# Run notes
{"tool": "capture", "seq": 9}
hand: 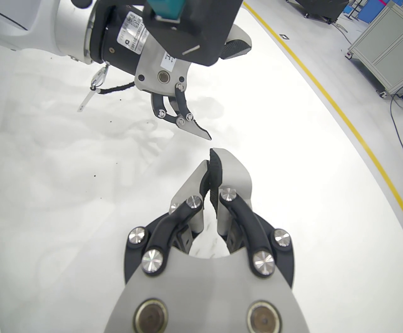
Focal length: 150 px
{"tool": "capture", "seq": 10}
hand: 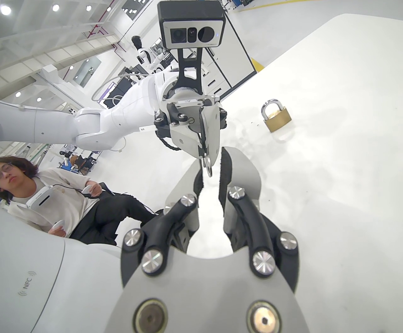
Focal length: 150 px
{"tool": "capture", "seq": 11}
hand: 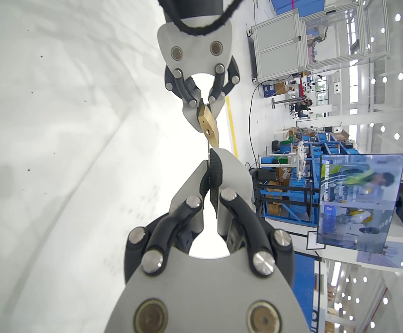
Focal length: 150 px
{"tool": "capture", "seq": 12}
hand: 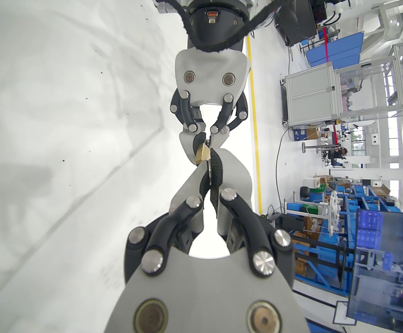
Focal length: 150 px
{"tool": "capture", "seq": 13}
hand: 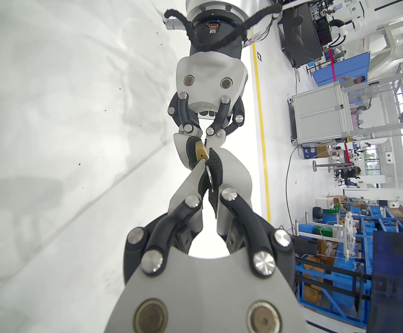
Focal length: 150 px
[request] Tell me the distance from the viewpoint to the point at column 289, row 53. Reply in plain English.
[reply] The range from the camera to the point at column 289, row 53 is 3294 mm.
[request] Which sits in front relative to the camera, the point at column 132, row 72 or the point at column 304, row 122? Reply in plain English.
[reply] Comparing how far the point at column 132, row 72 and the point at column 304, row 122 are from the camera, the nearer is the point at column 132, row 72.
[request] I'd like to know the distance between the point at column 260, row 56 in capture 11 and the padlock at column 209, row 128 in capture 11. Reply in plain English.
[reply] The distance from the point at column 260, row 56 in capture 11 to the padlock at column 209, row 128 in capture 11 is 3197 mm.
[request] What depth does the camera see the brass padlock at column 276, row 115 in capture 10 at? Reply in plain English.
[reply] The range from the camera to the brass padlock at column 276, row 115 in capture 10 is 288 mm.
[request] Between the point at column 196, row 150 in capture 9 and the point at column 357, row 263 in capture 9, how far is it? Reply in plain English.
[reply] The 3D distance between the point at column 357, row 263 in capture 9 and the point at column 196, row 150 in capture 9 comes to 288 mm.
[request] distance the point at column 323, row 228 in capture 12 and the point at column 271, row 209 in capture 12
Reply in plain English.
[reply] distance from the point at column 323, row 228 in capture 12 to the point at column 271, row 209 in capture 12 is roughly 1080 mm
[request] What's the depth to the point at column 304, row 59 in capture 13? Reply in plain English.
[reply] The point at column 304, row 59 in capture 13 lies at roughly 3213 mm from the camera.
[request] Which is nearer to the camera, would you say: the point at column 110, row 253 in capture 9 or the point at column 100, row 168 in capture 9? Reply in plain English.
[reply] From the camera's viewpoint, the closer of the point at column 110, row 253 in capture 9 and the point at column 100, row 168 in capture 9 is the point at column 110, row 253 in capture 9.
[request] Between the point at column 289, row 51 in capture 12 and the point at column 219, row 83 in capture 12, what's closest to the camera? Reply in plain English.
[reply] Depth-wise, of the point at column 289, row 51 in capture 12 and the point at column 219, row 83 in capture 12, the nearer is the point at column 219, row 83 in capture 12.
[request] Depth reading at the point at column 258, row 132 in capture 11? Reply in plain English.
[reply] Seen from the camera, the point at column 258, row 132 in capture 11 lies at a depth of 3069 mm.
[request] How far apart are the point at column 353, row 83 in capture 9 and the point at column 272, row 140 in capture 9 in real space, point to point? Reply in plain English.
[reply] The segment joining the point at column 353, row 83 in capture 9 and the point at column 272, row 140 in capture 9 has a length of 2586 mm.
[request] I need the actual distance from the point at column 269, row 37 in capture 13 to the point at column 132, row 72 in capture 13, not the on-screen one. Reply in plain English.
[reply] The actual distance between the point at column 269, row 37 in capture 13 and the point at column 132, row 72 in capture 13 is close to 3480 mm.
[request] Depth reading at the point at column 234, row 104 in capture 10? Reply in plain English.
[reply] Seen from the camera, the point at column 234, row 104 in capture 10 lies at a depth of 477 mm.
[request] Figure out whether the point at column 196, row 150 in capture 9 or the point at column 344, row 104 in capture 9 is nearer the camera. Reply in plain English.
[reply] Between the point at column 344, row 104 in capture 9 and the point at column 196, row 150 in capture 9, the one more in the foreground is the point at column 196, row 150 in capture 9.
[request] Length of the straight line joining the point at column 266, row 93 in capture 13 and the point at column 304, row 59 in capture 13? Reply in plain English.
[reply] The Euclidean distance from the point at column 266, row 93 in capture 13 to the point at column 304, row 59 in capture 13 measures 2108 mm.
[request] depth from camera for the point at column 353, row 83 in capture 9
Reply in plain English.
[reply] The distance between the lens and the point at column 353, row 83 in capture 9 is 1791 mm.
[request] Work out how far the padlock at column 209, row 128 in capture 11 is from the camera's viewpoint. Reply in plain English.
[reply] The z-distance from the camera to the padlock at column 209, row 128 in capture 11 is 187 mm.
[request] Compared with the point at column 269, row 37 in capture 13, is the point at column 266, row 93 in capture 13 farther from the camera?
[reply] No.
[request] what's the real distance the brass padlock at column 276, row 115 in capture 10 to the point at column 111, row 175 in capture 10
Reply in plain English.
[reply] From the brass padlock at column 276, row 115 in capture 10 to the point at column 111, row 175 in capture 10 it is 4216 mm.
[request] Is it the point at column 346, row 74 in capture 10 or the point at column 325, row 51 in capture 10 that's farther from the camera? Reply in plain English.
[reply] Comparing the point at column 346, row 74 in capture 10 with the point at column 325, row 51 in capture 10, the object at greater depth is the point at column 325, row 51 in capture 10.
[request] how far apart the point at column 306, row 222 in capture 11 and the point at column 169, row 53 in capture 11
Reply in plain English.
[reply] The 3D distance between the point at column 306, row 222 in capture 11 and the point at column 169, row 53 in capture 11 comes to 3240 mm.
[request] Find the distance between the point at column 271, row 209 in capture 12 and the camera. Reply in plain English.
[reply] The distance from the camera to the point at column 271, row 209 in capture 12 is 2337 mm.
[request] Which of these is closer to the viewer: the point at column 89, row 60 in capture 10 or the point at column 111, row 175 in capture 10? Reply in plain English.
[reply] Looking at the point at column 89, row 60 in capture 10 and the point at column 111, row 175 in capture 10, the camera sits closer to the point at column 111, row 175 in capture 10.
